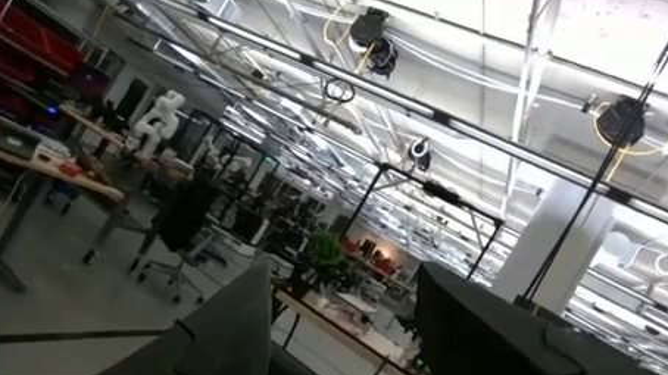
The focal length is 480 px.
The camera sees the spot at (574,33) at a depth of 3.21 m.
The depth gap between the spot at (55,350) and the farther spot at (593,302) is 2.46 m.
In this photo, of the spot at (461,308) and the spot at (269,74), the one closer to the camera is the spot at (461,308).
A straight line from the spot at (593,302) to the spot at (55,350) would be 4.67 m long.
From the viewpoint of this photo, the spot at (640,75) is 3.27 m away.
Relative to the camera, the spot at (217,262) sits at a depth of 4.53 m.
